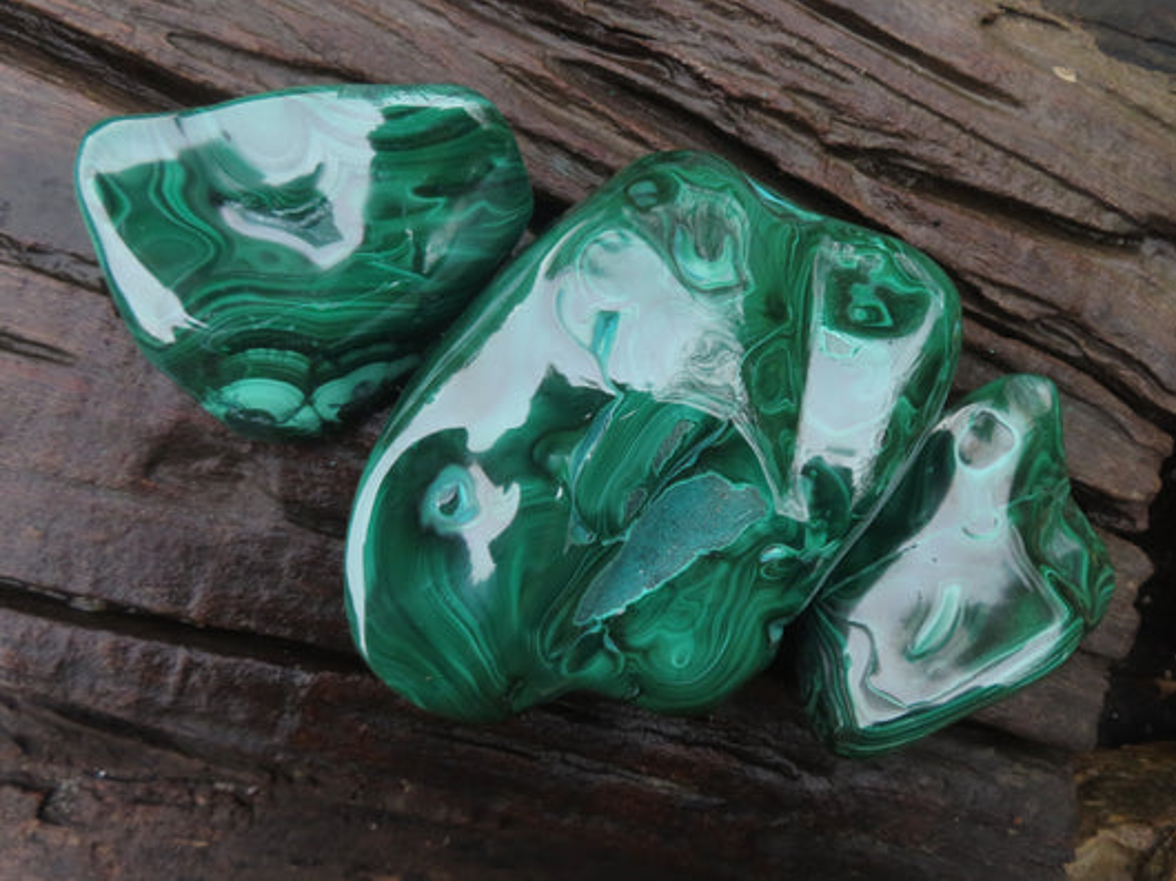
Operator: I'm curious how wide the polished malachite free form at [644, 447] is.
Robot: Around 0.073 metres.
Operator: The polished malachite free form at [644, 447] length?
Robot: Around 0.110 metres.
